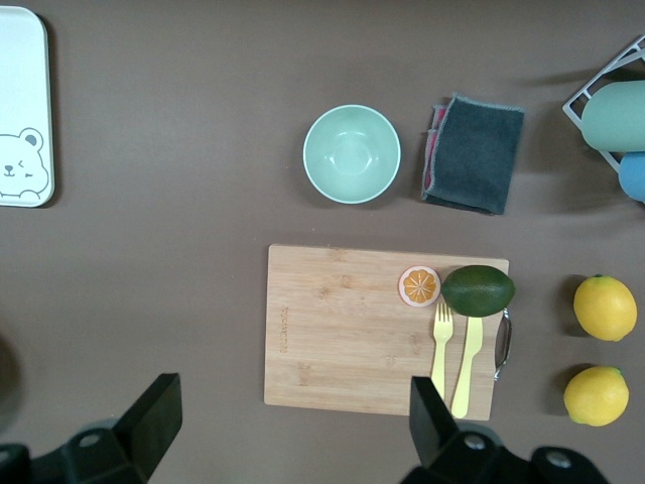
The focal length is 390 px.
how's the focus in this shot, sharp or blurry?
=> mostly sharp
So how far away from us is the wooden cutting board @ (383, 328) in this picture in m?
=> 0.546 m.
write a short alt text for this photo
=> a top-down view of a table with a wooden cutting board, fruit, a bowl, folded cloths and yellow utensils, with black gripper fingers at the bottom.
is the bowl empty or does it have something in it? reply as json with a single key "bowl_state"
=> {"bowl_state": "empty"}
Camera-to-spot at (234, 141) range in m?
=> 0.538 m.
